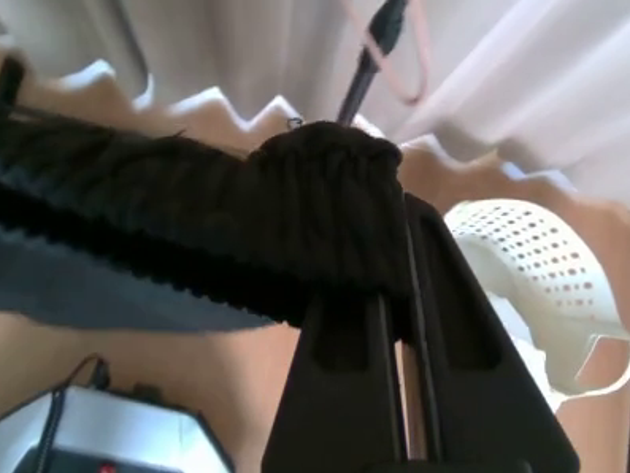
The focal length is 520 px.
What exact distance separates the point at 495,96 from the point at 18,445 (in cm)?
109.7

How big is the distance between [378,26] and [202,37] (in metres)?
0.691

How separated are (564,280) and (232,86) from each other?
87.3 cm

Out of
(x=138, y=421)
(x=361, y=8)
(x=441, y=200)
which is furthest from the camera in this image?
(x=441, y=200)

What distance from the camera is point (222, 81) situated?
122.0 centimetres

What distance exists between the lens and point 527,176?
1409 millimetres

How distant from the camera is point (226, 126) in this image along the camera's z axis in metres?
1.347

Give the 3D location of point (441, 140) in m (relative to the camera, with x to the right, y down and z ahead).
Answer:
(0.333, -0.249, 1.327)

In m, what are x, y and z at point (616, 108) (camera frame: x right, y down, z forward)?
(0.582, -0.246, 0.952)

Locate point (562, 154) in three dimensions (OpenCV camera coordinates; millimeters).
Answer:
(606, -199, 1219)

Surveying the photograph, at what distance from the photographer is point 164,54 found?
42.53 inches

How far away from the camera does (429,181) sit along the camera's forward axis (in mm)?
1381

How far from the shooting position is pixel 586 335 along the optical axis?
3.437ft

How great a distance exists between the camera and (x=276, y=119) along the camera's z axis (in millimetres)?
1363

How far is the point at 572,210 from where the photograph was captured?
55.70 inches

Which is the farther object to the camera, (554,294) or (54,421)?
(554,294)

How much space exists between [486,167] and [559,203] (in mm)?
236

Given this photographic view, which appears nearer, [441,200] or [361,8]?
[361,8]

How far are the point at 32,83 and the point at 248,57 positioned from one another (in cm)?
61.7

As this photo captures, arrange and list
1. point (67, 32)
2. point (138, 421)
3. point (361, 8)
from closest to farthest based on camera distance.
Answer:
point (361, 8), point (138, 421), point (67, 32)

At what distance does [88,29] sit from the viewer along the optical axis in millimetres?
1158

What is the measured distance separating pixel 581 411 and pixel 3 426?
4.312 feet

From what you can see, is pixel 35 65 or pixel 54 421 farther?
pixel 35 65
